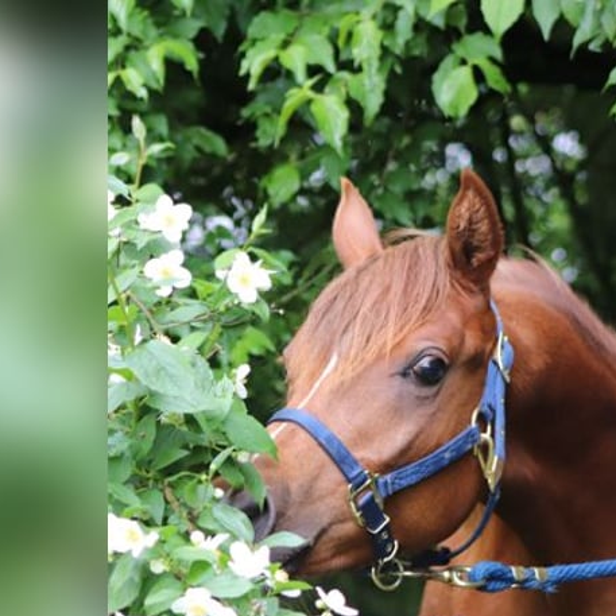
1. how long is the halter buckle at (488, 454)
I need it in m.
0.11 m.
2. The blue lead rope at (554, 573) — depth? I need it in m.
2.54 m.
